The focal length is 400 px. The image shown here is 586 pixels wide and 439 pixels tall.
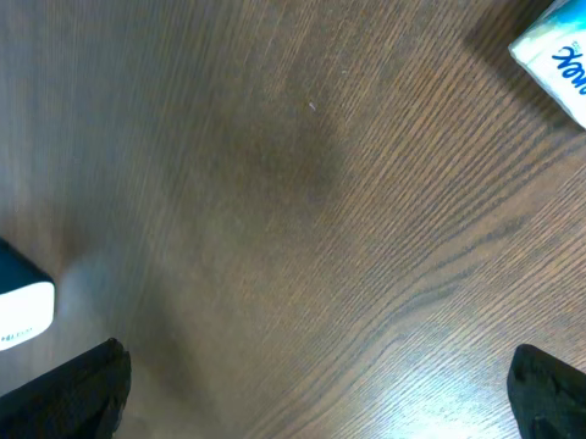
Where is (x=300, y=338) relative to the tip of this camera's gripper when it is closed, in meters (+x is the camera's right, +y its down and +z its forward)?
(0.000, 0.048, 0.179)

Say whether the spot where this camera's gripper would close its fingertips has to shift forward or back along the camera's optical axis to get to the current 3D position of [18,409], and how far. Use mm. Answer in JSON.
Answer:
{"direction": "back", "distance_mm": 30}

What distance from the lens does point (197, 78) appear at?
23.0 centimetres

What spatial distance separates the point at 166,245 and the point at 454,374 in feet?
0.710

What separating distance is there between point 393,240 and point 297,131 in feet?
0.257

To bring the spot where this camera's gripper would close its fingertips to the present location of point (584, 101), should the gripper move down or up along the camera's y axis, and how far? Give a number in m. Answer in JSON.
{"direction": "up", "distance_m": 0.073}

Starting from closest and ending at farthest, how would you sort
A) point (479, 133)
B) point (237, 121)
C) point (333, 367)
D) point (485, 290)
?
point (479, 133) → point (485, 290) → point (237, 121) → point (333, 367)

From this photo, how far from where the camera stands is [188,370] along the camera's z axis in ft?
1.176

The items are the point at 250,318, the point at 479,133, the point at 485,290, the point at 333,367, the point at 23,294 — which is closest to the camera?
the point at 479,133

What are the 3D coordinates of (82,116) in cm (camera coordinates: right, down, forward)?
(-15.0, -7.4, 29.1)

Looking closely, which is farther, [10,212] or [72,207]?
[10,212]

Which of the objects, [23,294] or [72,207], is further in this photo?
[23,294]

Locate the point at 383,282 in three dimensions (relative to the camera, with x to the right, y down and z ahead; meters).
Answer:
(0.052, 0.036, 0.224)

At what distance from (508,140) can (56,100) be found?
301 mm

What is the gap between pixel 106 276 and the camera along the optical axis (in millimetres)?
361

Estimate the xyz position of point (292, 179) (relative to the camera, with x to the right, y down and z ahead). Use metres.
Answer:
(0.000, -0.023, 0.226)

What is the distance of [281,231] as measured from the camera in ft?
0.802

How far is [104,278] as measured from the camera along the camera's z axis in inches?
14.37

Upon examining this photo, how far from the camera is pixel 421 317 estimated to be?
0.221 metres

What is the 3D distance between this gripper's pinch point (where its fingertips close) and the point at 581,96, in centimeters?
11.9

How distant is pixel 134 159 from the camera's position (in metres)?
0.282

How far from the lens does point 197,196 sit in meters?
0.267

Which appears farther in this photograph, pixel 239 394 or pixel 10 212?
pixel 10 212

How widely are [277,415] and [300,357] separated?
0.249 feet

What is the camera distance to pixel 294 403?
12.07 inches

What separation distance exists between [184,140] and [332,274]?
12.5 cm
